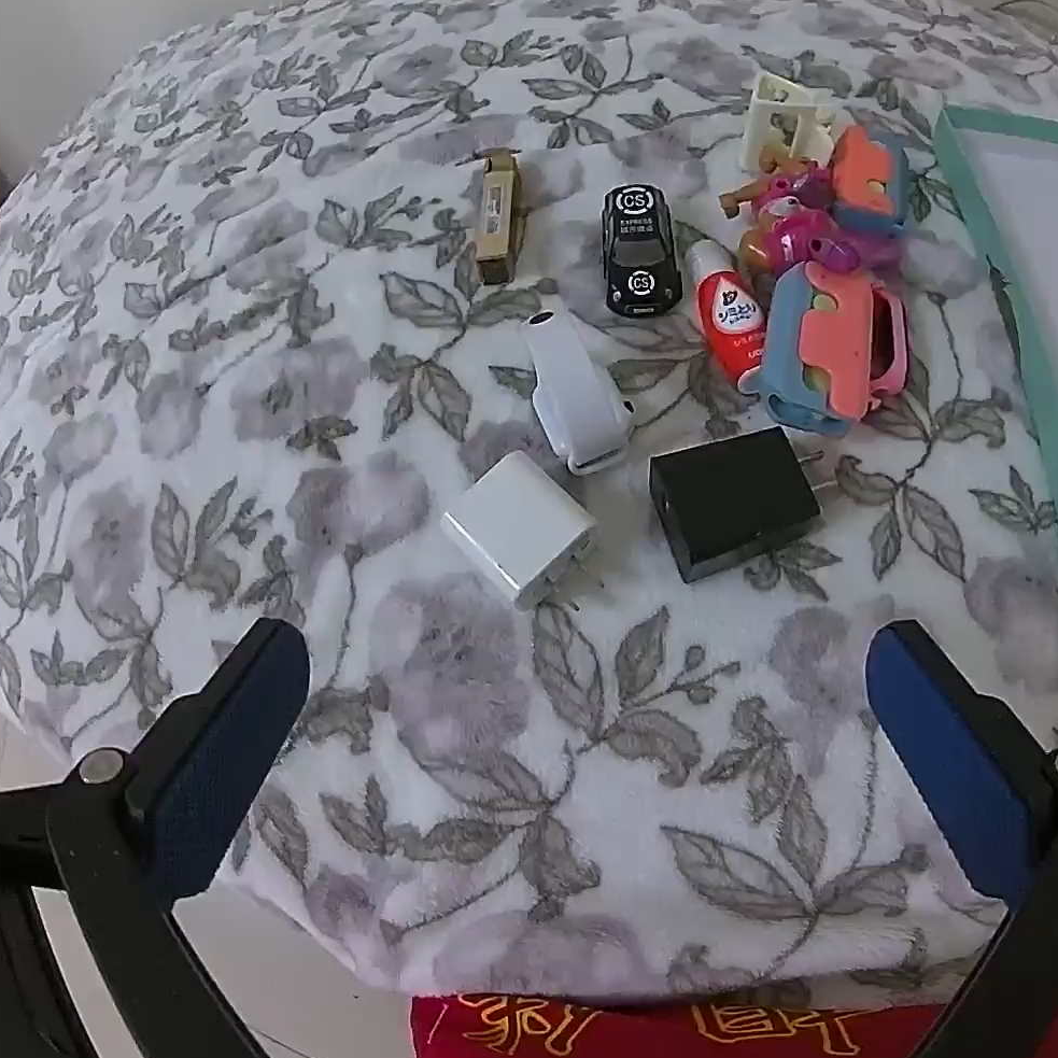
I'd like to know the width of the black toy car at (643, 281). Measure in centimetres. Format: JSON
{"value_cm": 3.2}
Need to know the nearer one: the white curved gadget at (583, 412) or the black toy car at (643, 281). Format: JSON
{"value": "white curved gadget"}
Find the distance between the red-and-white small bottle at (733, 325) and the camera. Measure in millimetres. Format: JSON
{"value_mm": 270}
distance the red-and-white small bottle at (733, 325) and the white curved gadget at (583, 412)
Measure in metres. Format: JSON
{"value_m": 0.081}
